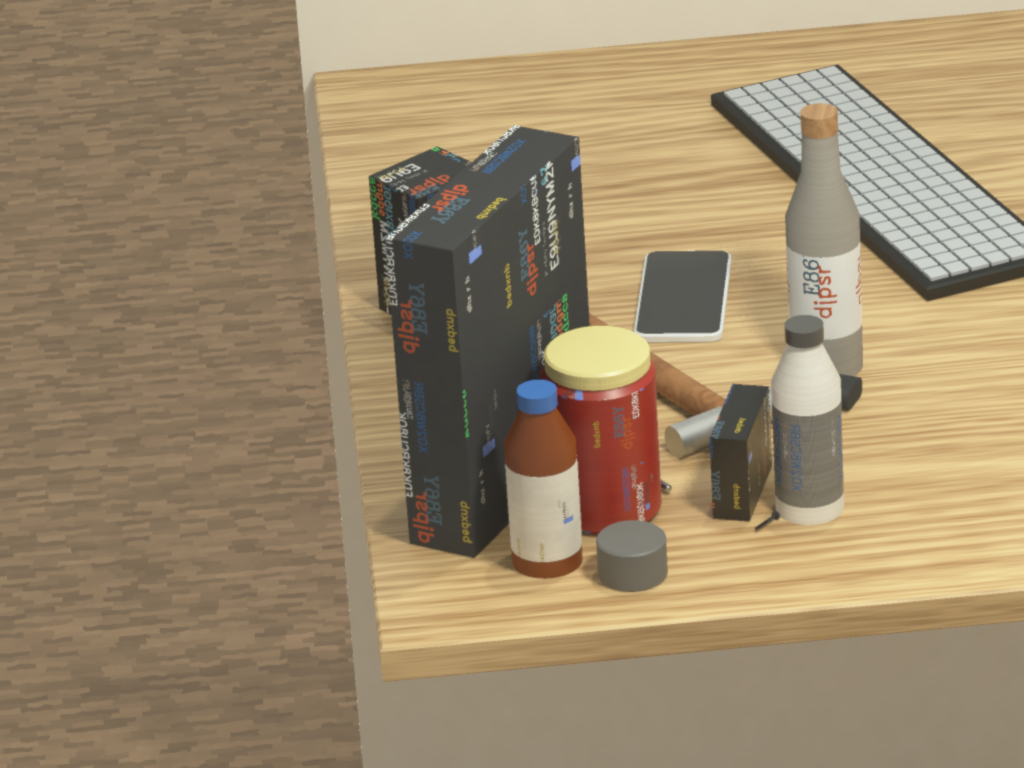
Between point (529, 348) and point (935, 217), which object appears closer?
point (529, 348)

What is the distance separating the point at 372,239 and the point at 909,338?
1.663 ft

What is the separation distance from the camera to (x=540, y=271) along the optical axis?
369.1cm

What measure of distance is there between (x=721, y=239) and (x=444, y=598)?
0.618 m

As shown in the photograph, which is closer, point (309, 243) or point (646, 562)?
point (646, 562)

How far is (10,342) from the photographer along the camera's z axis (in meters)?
5.917

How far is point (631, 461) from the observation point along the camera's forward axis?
3.669 m

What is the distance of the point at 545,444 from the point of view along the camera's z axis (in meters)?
3.598

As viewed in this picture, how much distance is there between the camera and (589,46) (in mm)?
4484

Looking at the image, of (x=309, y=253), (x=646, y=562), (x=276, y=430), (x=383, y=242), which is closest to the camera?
(x=646, y=562)

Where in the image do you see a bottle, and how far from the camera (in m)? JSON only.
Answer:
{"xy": [542, 486], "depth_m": 3.609}

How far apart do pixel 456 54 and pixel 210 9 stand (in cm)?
232.6

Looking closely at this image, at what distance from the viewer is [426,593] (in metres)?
3.640

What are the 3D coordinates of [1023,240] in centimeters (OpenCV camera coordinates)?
(43.4, -12.2, 405.5)

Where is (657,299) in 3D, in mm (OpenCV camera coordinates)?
(122, -71, 4019)

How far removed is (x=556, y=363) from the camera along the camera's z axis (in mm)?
3650

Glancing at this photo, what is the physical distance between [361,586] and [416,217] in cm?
119.2

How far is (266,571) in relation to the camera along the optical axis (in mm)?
5398
